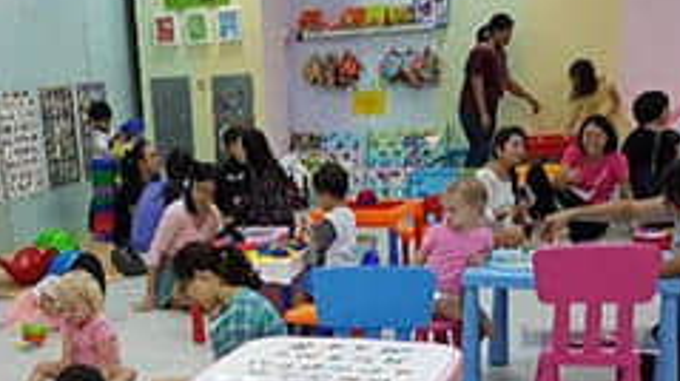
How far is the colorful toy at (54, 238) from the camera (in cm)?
813.7
